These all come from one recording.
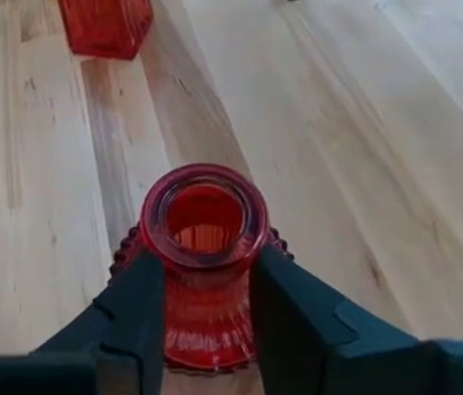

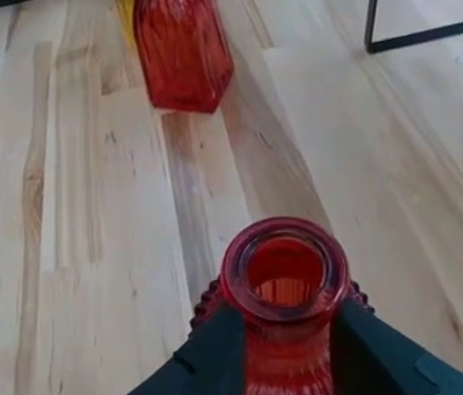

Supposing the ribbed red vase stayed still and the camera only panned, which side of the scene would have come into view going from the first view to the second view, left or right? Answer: left
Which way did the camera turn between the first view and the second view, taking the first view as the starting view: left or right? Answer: left
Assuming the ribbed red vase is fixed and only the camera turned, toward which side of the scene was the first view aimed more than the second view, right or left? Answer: right
